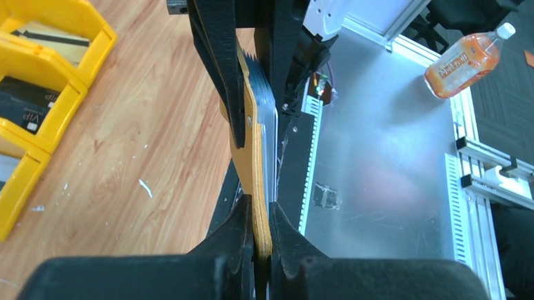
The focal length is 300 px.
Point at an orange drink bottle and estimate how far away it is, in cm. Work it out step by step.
Pixel: (468, 60)
Endpoints: (459, 40), (484, 75)
Apparent size = √((484 - 459)² + (75 - 40)²) = 43 px
Physical size ≈ 10.4 cm
Distance from the camera = focal length · physical size / apparent size = 300 · 10.4 / 43 = 72.6 cm
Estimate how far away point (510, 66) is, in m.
2.97
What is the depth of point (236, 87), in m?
0.15
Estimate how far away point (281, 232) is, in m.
0.10
